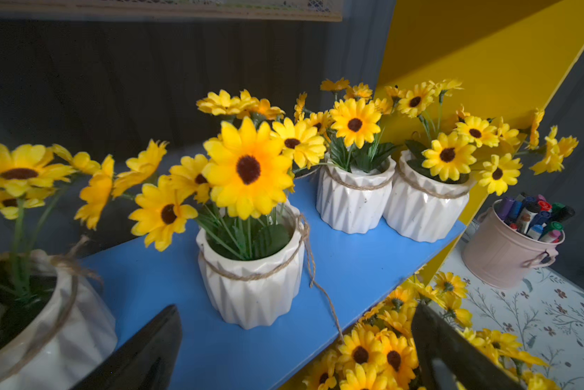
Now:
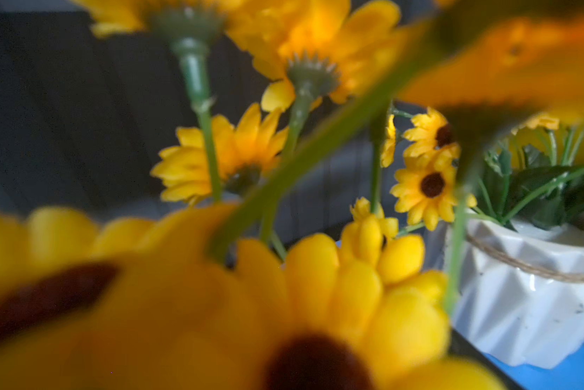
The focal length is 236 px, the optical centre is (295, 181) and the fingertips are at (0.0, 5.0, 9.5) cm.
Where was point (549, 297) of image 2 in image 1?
[355, 197]
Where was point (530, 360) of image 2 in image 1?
[356, 230]
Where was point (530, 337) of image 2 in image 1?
[352, 217]
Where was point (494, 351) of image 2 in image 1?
[343, 228]
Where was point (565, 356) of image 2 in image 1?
[373, 229]
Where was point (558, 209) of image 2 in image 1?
[369, 162]
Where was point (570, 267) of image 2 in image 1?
[361, 183]
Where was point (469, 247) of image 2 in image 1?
[330, 179]
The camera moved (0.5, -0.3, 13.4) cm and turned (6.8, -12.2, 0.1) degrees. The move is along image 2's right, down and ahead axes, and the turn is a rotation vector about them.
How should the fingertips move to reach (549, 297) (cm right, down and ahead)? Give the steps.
Same point in image 1: (355, 197)
Lens distortion: small
With the camera's turn undone = (355, 197) rotated by (-6.8, 12.2, -0.1) degrees = (414, 228)
Disparity in x = 414 - 549 = -135 px
Pixels from centre = 414 - 295 = 119 px
Depth = (focal length · move right - pixels from centre · move ahead) / disparity = (236 · 0.5 - 119 · 13.4) / (-135) = (118 - 1594.6) / (-135) = -1476.6 / (-135) = 10.9 cm
Right of the camera ≈ 11.8 cm
Down from the camera ≈ 5.0 cm
From the fingertips = (right, down, depth) - fingertips = (11.8, 5.0, 10.9) - (0.0, 5.0, 9.5) = (11.8, 0.0, 1.4) cm
If I closed now, would that point be between the fingertips? no
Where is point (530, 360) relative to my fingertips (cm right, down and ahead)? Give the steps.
Same point in image 1: (356, 230)
Lens distortion: small
With the camera's turn undone = (356, 230) rotated by (-6.8, 12.2, -0.1) degrees = (417, 266)
Disparity in x = 417 - 530 = -113 px
Pixels from centre = 417 - 295 = 122 px
Depth = (focal length · move right - pixels from centre · move ahead) / disparity = (236 · 0.5 - 122 · 13.4) / (-113) = (118 - 1634.8) / (-113) = -1516.8 / (-113) = 13.4 cm
Right of the camera ≈ 13.4 cm
Down from the camera ≈ 9.5 cm
From the fingertips = (right, down, depth) - fingertips = (13.4, 9.5, 13.4) - (0.0, 5.0, 9.5) = (13.4, 4.5, 3.9) cm
If I closed now, would that point be between the fingertips? no
